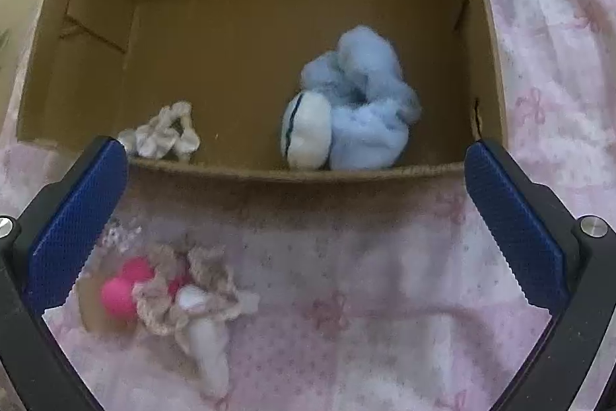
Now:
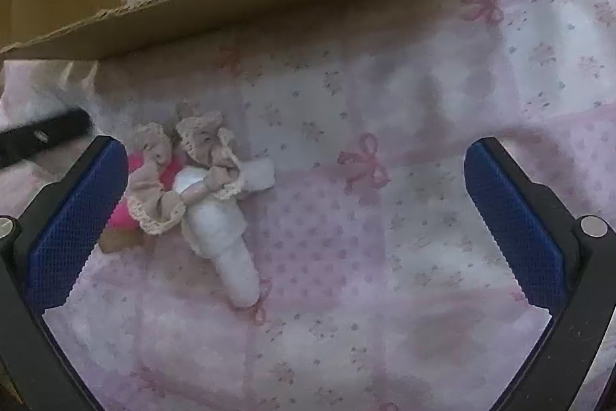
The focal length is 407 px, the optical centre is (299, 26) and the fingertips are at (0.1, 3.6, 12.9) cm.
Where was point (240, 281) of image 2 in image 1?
[217, 379]
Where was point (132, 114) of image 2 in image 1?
[142, 222]
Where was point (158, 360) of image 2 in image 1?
out of view
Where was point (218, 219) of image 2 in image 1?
[211, 332]
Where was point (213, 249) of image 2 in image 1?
[202, 352]
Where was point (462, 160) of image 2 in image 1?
[410, 321]
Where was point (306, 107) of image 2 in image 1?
[296, 260]
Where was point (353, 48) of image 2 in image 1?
[343, 222]
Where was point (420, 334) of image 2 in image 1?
out of view
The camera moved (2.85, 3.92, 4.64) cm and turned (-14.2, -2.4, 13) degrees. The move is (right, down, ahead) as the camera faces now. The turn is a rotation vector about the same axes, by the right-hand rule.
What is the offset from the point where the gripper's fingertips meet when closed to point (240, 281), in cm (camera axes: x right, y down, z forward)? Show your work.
Match in image 1: (217, 379)
Lens distortion: too large to triangulate
Depth ≈ 15.9 cm
Right of the camera ≈ -2.7 cm
Down from the camera ≈ 11.7 cm
Offset = (right, down, depth) - fingertips = (-2.7, 11.7, 15.9) - (0.1, 3.6, 12.9) = (-2.8, 8.1, 3.0) cm
Between the fingers? no
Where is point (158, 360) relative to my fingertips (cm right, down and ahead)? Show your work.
Match in image 1: out of view, so can't triangulate
Depth ≈ 15.5 cm
Right of the camera ≈ -7.7 cm
Down from the camera ≈ 18.1 cm
Offset = (right, down, depth) - fingertips = (-7.7, 18.1, 15.5) - (0.1, 3.6, 12.9) = (-7.8, 14.5, 2.6) cm
Between the fingers? no
